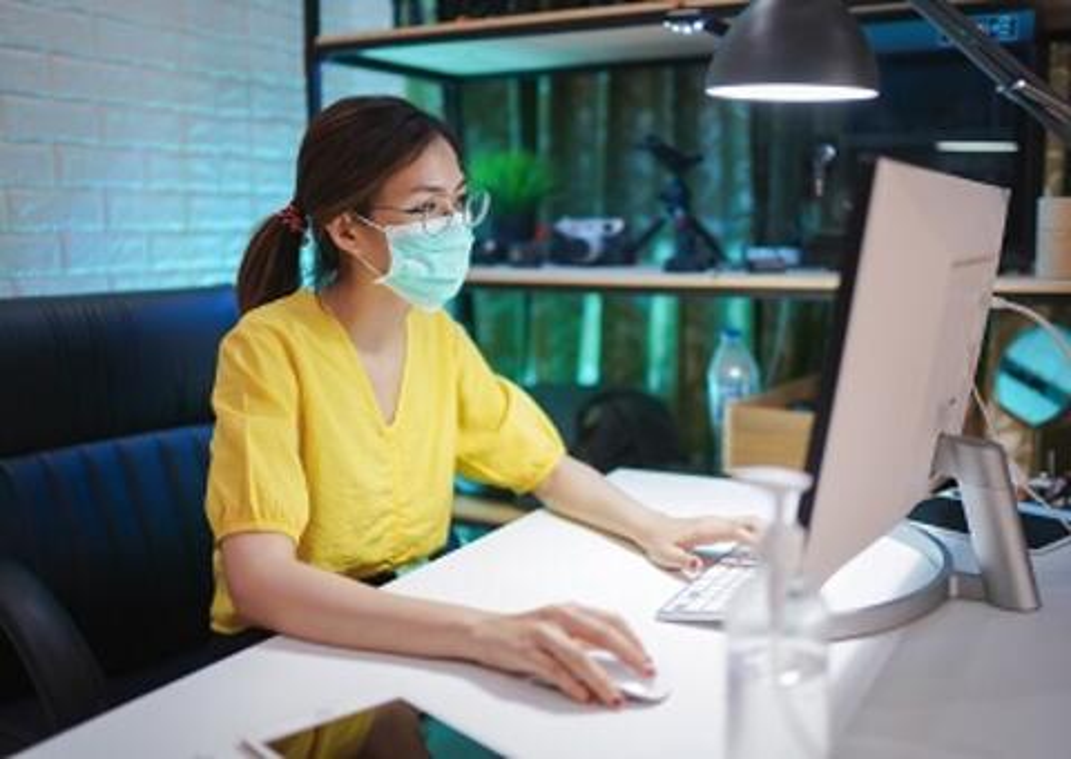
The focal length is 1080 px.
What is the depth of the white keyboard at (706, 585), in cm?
117.1
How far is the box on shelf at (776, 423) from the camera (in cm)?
192.1
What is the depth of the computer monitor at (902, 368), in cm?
82.5
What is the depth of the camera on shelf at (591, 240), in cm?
227.0
